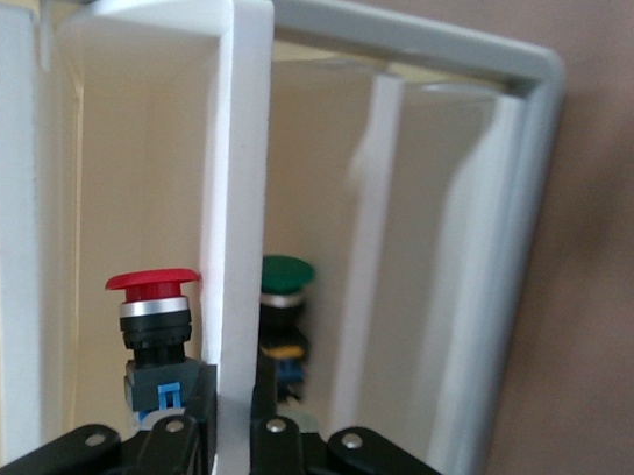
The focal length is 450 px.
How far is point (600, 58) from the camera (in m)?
0.190
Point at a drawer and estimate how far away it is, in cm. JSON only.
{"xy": [240, 186], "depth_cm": 13.4}
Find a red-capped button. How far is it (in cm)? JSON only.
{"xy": [155, 304], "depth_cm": 15.6}
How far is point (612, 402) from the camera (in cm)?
18.0
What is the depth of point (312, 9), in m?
0.153
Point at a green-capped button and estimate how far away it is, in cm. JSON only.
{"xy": [287, 281], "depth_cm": 23.0}
